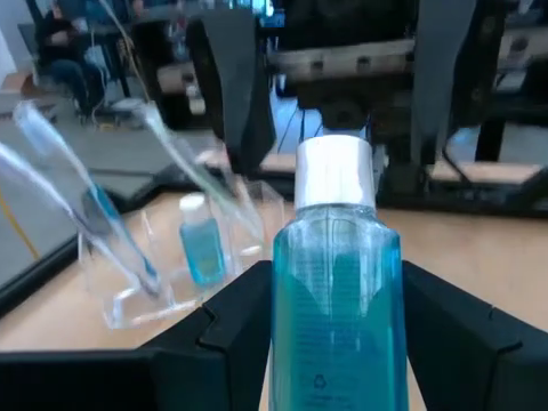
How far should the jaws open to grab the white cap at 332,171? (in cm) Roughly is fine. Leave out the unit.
2

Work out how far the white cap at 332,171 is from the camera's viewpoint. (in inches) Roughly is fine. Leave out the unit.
4

